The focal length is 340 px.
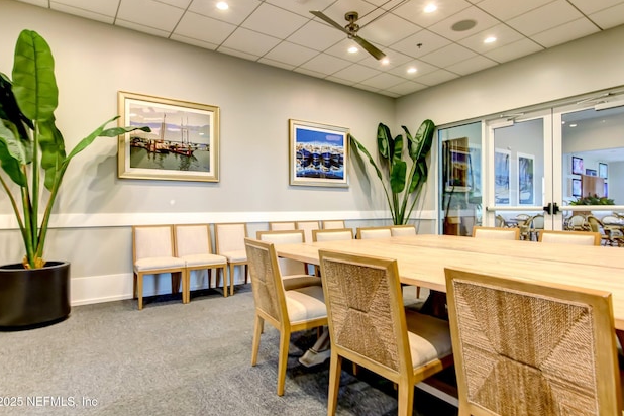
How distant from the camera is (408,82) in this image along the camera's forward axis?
18.2 feet

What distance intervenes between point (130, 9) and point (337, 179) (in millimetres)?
3514

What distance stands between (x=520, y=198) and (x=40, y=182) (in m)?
5.94

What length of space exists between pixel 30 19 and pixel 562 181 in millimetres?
6388

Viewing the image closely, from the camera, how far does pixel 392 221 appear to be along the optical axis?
20.6 ft

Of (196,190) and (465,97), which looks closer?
(196,190)

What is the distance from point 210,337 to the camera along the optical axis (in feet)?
9.07

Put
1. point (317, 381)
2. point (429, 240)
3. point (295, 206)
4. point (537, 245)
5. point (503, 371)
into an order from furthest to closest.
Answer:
point (295, 206) → point (429, 240) → point (537, 245) → point (317, 381) → point (503, 371)

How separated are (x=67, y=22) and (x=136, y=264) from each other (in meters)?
2.69

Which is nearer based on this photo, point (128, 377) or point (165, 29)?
point (128, 377)

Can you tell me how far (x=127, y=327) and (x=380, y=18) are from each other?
397cm

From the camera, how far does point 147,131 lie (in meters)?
3.54

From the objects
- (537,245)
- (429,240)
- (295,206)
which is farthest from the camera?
(295,206)

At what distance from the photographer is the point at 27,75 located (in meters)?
2.90

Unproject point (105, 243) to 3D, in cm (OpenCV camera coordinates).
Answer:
(-232, 40, 375)

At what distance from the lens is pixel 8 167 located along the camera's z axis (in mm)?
2895

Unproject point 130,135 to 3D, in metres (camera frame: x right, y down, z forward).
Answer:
(-2.09, -0.83, 3.86)

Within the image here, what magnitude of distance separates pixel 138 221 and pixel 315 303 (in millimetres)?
2801

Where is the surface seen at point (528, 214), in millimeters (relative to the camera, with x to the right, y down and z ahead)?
(3025, 91, 4724)

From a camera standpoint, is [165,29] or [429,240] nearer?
[429,240]

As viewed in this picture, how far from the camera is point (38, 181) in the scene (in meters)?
3.15

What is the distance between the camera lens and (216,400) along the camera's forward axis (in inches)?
73.0

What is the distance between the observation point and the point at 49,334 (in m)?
2.80
